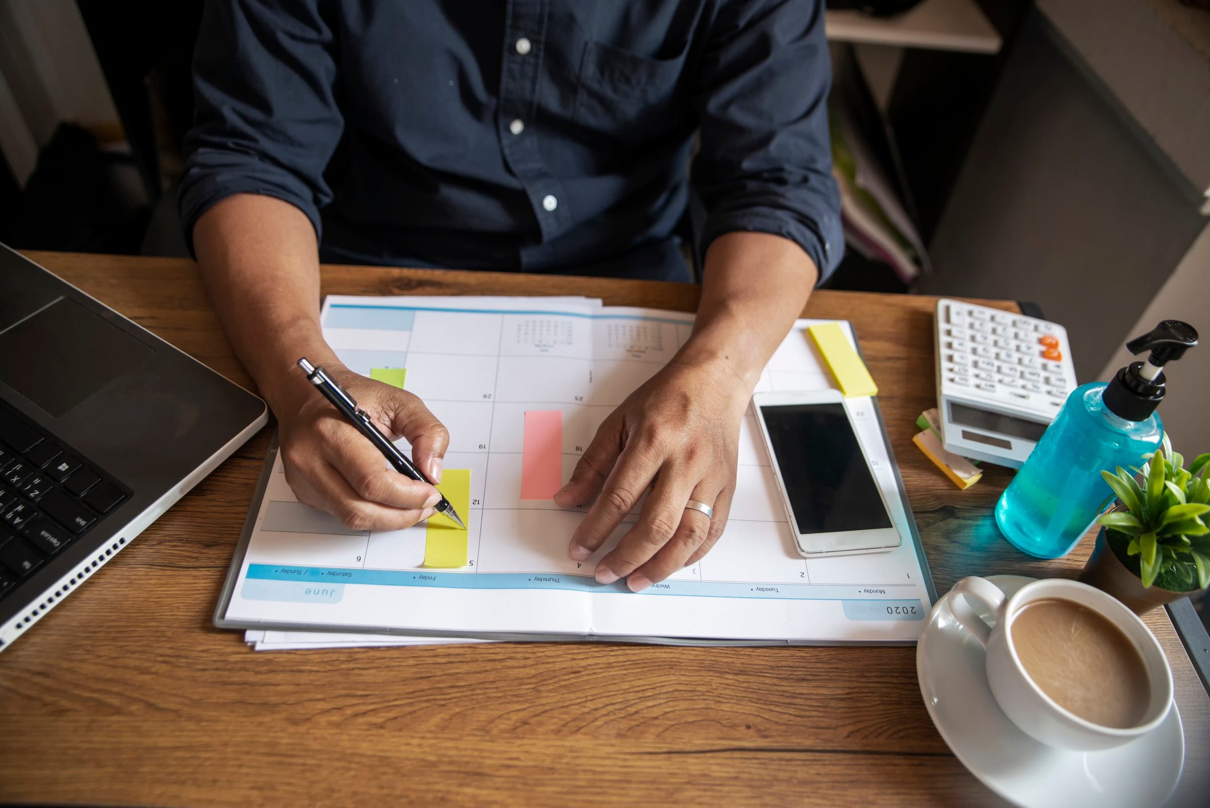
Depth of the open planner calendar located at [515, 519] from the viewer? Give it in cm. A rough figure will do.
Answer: 56 cm
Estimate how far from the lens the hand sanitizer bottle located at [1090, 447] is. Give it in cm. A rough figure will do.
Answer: 53 cm
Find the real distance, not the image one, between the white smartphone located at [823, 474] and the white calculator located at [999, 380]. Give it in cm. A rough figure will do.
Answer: 17 cm
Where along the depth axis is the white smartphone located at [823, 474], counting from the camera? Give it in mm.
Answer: 598 mm
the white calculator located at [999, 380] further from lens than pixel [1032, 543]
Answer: Yes
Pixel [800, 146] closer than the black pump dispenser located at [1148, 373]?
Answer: No
